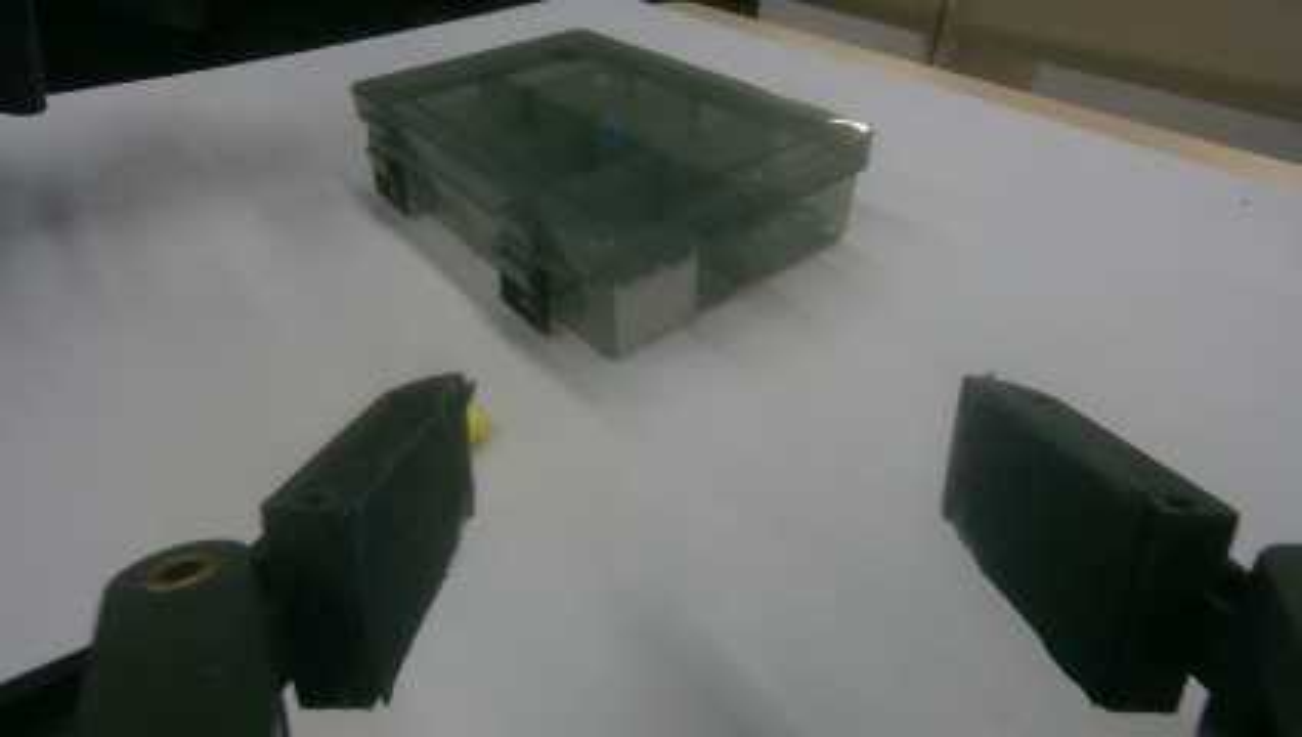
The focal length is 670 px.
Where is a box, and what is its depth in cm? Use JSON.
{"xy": [538, 145], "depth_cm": 27.7}
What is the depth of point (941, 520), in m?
0.179
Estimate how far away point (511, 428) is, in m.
0.208
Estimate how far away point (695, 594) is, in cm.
16.5
